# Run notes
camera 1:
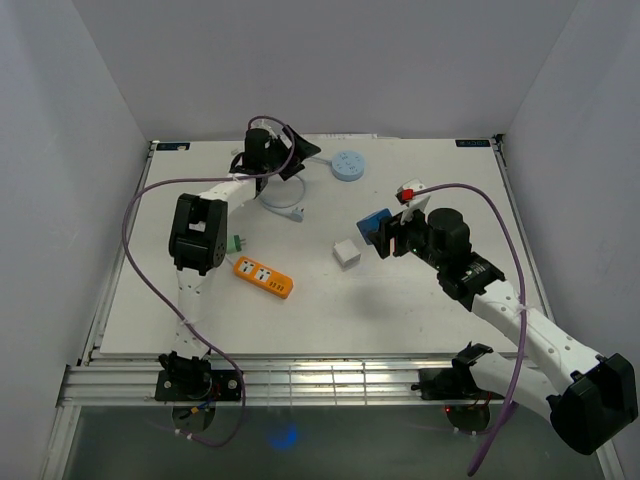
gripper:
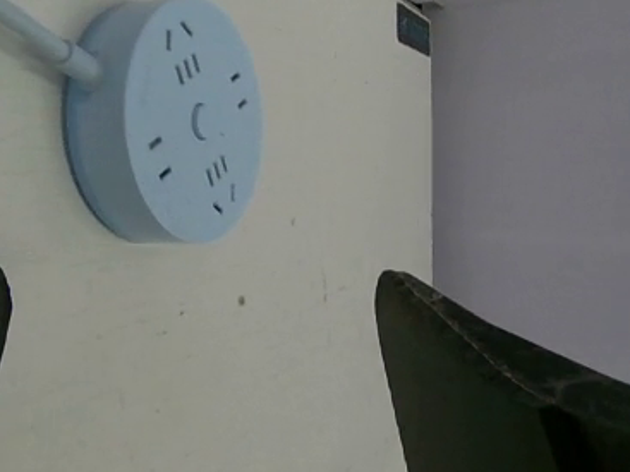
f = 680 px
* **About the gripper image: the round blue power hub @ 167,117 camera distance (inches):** 9.8
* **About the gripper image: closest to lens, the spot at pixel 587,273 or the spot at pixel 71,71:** spot at pixel 71,71
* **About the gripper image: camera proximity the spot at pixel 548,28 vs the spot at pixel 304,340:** spot at pixel 304,340
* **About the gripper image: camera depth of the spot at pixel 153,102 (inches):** 9.5
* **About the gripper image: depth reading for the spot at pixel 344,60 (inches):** 19.2
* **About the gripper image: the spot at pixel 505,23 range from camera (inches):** 28.5
